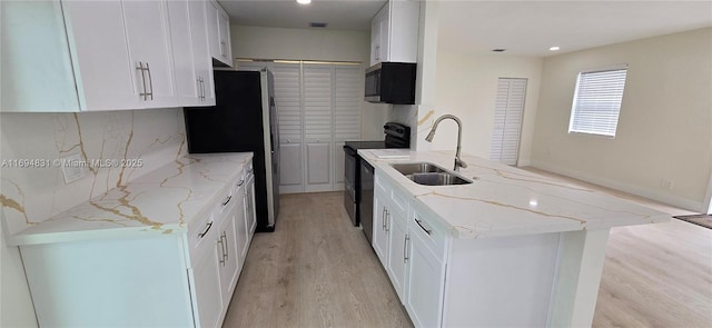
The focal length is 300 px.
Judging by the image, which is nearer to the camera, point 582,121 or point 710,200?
point 710,200

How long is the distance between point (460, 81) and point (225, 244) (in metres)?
5.49

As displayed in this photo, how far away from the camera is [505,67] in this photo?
6.12 metres

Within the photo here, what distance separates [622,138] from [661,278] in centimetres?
318

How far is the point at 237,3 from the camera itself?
3074 millimetres

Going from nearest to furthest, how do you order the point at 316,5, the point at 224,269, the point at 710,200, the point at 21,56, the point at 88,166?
1. the point at 21,56
2. the point at 88,166
3. the point at 224,269
4. the point at 316,5
5. the point at 710,200

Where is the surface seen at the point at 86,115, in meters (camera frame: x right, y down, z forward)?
(-1.37, -0.25, 1.52)

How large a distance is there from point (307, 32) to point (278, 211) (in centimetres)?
243

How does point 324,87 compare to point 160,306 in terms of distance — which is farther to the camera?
point 324,87

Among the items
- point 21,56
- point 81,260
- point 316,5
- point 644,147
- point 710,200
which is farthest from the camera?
point 644,147

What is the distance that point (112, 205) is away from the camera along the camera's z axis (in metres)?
1.48

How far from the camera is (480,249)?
4.55 feet

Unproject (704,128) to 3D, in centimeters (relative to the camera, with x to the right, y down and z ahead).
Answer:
(437, -45, 377)

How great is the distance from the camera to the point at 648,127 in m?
4.36

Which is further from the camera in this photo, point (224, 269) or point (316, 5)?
point (316, 5)

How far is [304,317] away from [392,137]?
7.10 feet

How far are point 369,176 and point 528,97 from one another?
5.34 m

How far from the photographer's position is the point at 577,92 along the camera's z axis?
551 cm

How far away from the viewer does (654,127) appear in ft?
14.0

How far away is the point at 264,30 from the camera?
158 inches

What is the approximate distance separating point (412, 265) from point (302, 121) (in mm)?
3073

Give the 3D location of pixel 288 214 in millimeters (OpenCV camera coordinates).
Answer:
(-830, 618, 3705)

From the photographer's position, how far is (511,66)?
20.1 ft
